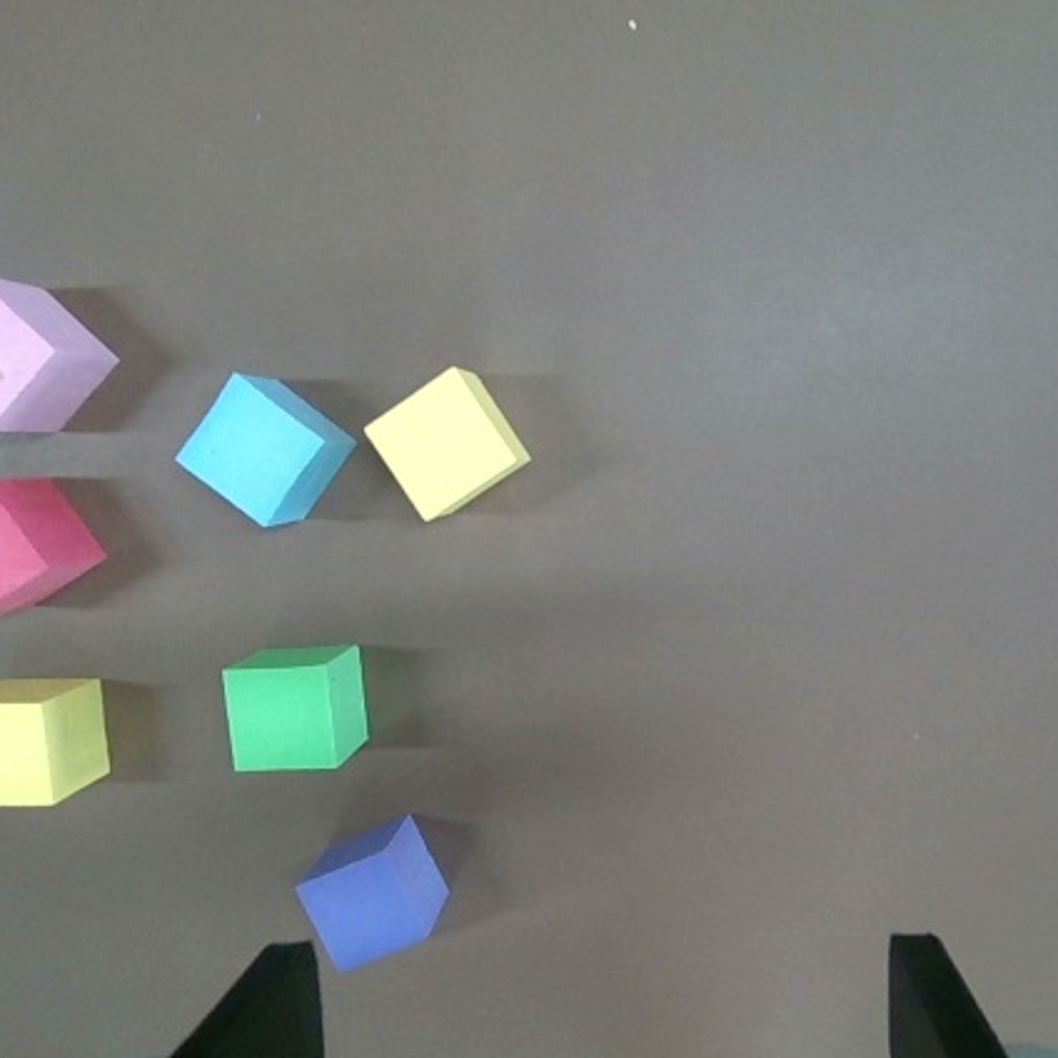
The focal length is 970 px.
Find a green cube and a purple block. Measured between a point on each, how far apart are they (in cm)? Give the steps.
Green cube: at (298, 709), depth ~ 54.7 cm
Purple block: at (373, 892), depth ~ 56.5 cm
Difference across the image ~ 11.5 cm
Depth difference = 56.5 - 54.7 = 1.8 cm
Distance = sqrt(difference across the image**2 + depth difference**2) = sqrt(11.5**2 + 1.8**2) = 11.6 cm
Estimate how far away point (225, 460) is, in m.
0.525
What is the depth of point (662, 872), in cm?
62.6
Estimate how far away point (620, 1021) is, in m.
0.644
